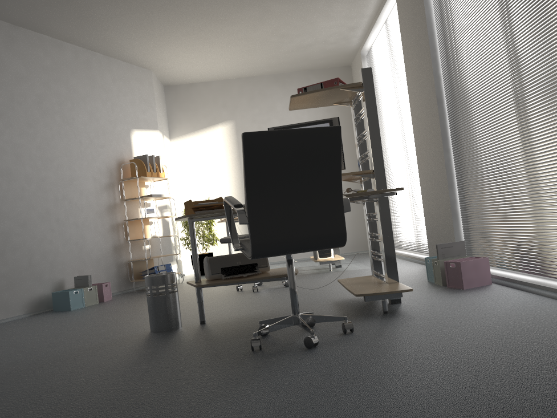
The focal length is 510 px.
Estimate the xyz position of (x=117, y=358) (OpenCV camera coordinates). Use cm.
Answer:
(-86, 79, 270)

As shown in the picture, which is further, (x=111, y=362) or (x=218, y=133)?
(x=218, y=133)

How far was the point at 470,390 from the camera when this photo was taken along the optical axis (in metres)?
1.62

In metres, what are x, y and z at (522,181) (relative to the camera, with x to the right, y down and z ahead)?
(1.57, -0.18, 3.24)

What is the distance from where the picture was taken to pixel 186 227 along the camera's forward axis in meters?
7.35

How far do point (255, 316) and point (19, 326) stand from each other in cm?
228

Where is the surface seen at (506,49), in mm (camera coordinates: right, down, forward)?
(1469, -1028, 3242)

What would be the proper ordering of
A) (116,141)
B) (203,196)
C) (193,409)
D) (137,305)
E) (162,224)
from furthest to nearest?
(203,196)
(162,224)
(116,141)
(137,305)
(193,409)

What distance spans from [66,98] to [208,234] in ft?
9.02

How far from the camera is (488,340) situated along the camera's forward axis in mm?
2173

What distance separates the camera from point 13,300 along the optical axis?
4.89 meters

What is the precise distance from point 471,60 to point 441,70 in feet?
2.14

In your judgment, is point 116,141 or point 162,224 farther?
point 162,224

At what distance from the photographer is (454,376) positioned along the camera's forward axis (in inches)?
70.1

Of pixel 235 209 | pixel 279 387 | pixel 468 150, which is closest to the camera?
pixel 279 387

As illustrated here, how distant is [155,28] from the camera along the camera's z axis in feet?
18.9

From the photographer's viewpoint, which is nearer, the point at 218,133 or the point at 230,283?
the point at 230,283

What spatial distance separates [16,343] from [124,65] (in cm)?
426

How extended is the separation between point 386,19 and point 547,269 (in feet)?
13.4

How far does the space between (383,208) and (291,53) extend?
14.6ft

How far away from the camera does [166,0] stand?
16.8 feet

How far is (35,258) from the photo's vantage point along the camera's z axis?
5.16 m

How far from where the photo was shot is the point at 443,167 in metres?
4.44
